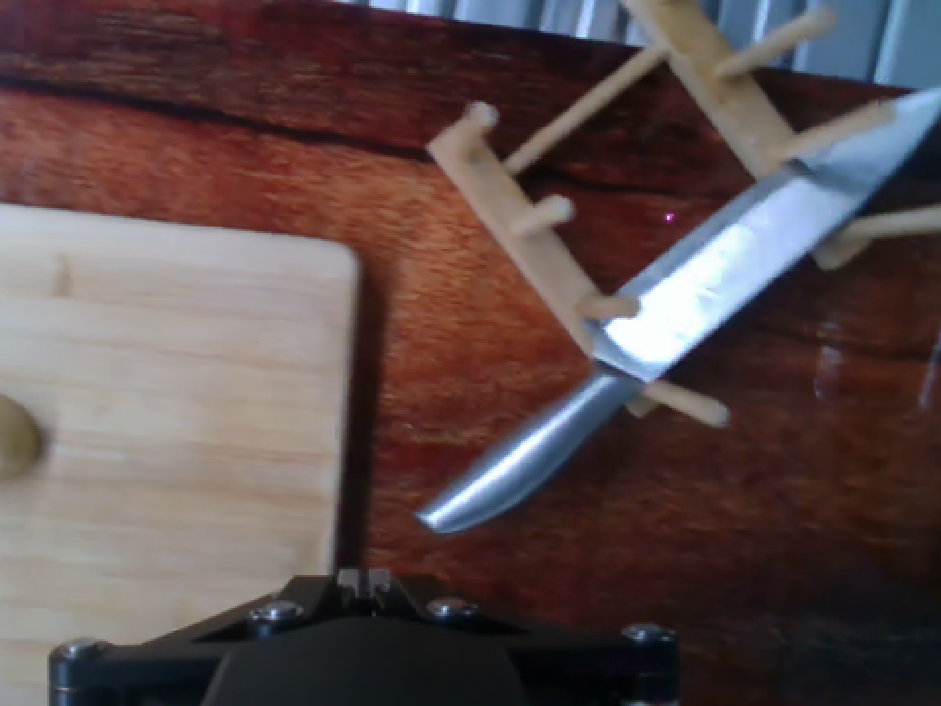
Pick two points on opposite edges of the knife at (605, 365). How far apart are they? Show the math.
Real size ≈ 28.4 cm
Edges: (423, 522), (926, 90)
Size in the image = √((926 - 423)² + (522 - 90)²) = 663 px
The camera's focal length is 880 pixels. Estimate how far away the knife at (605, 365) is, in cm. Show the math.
Depth = focal length · real size / size in the image = 880 · 28.4 / 663 = 37.7 cm
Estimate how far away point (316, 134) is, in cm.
41.5
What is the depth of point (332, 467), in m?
0.405
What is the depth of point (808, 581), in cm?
42.4
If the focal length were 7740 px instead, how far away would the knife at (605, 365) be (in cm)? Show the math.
Depth = focal length · real size / size in the image = 7740 · 28.4 / 663 = 331.5 cm
